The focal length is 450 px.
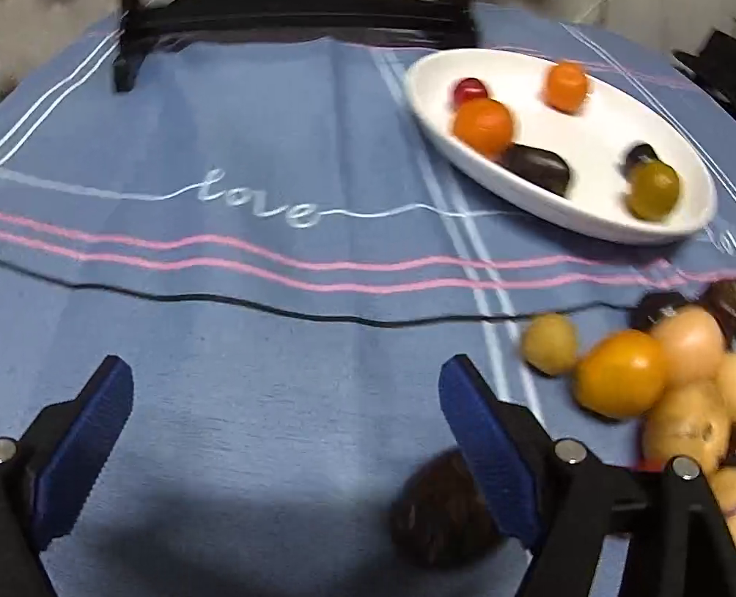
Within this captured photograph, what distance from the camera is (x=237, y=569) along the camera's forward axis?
0.12m

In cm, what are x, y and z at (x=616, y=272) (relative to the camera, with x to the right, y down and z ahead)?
(15.0, -1.0, 24.0)

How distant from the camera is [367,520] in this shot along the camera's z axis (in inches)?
5.62

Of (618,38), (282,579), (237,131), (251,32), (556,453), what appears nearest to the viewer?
(556,453)

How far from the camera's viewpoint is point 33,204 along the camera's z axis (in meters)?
0.20

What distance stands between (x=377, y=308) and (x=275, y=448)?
0.08m

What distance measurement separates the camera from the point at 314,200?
244mm

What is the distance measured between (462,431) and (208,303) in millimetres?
126

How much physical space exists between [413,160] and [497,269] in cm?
9.6

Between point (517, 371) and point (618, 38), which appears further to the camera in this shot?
point (618, 38)

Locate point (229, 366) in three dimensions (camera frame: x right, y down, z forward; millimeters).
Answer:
(-54, 28, 171)

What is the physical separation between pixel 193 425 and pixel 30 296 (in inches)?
4.14

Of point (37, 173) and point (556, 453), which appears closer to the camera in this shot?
point (556, 453)

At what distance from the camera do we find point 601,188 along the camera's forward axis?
287mm

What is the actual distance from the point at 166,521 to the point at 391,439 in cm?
8.5

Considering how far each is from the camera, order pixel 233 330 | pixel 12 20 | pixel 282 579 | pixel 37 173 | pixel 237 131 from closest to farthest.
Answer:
pixel 282 579
pixel 233 330
pixel 37 173
pixel 237 131
pixel 12 20

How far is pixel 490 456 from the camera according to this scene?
0.09 meters

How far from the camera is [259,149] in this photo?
26.8 centimetres

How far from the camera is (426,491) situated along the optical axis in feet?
0.49

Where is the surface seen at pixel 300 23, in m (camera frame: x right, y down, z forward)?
(-0.058, -0.270, 0.381)

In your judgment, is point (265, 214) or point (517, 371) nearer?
point (517, 371)

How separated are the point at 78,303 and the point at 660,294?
0.28 m

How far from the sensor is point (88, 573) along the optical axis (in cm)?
10.9
